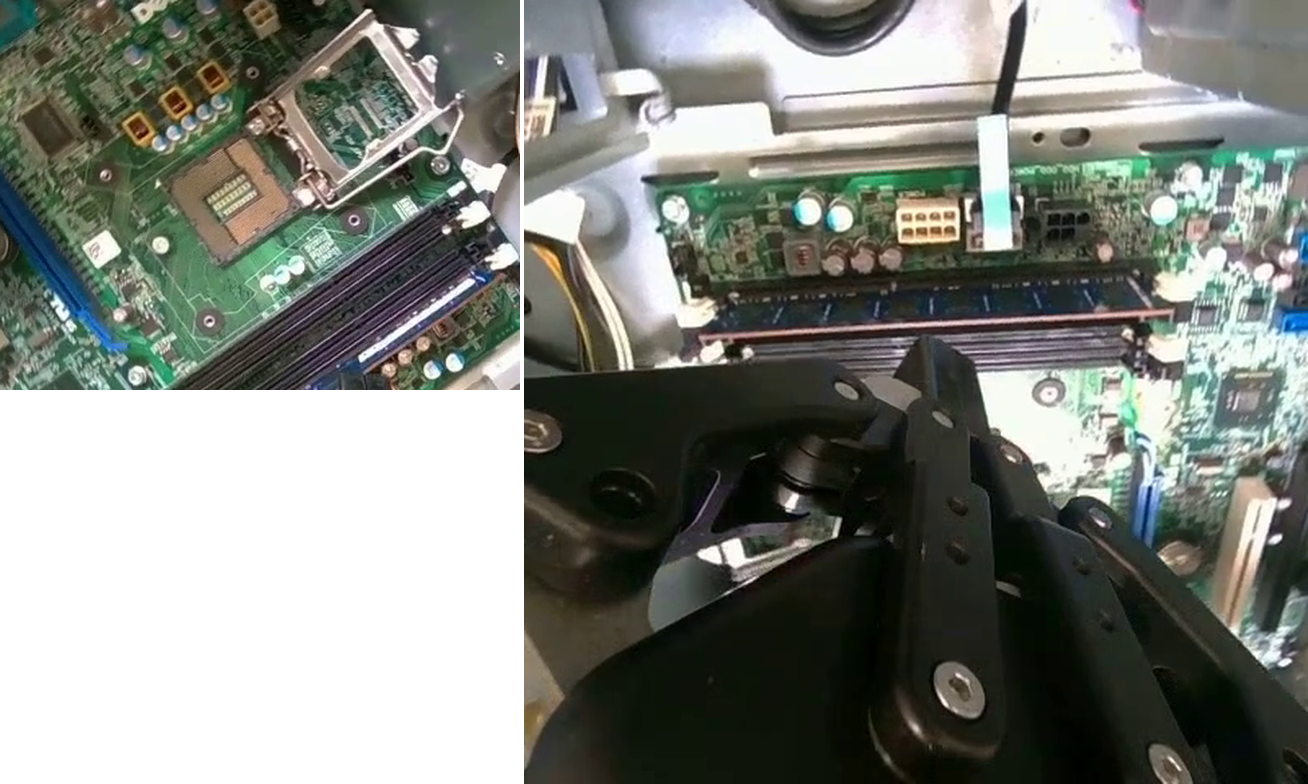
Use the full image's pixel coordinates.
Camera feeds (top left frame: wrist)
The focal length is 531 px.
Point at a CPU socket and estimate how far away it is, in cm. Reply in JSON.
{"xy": [226, 197], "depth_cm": 22.2}
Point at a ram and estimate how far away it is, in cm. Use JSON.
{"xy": [427, 314], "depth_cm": 20.4}
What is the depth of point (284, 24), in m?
0.219
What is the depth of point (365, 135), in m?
0.222
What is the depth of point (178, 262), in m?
0.223
